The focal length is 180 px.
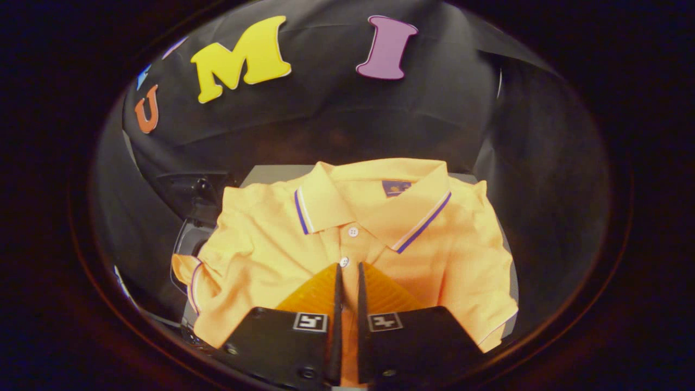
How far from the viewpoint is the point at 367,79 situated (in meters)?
0.386

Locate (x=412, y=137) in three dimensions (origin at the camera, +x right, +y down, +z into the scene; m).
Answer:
(0.196, -0.242, 0.520)

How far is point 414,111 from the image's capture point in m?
0.454

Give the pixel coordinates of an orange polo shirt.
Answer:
(380, 228)

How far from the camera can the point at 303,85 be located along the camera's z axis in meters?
0.389

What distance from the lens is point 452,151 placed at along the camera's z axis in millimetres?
529

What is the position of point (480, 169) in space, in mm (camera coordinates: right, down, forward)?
(445, -133, 492)

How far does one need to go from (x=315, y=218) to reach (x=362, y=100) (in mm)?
438

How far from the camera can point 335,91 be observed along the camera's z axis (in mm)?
415

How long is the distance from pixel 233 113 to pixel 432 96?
63.7 centimetres

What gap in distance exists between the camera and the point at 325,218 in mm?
213

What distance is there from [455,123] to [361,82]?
328 millimetres

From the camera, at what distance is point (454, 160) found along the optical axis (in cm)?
54.8

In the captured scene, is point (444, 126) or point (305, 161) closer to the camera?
point (444, 126)

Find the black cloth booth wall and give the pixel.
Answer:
(337, 108)

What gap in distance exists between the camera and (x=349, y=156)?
583 mm

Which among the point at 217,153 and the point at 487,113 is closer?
the point at 487,113

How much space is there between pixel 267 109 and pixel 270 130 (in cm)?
8.4
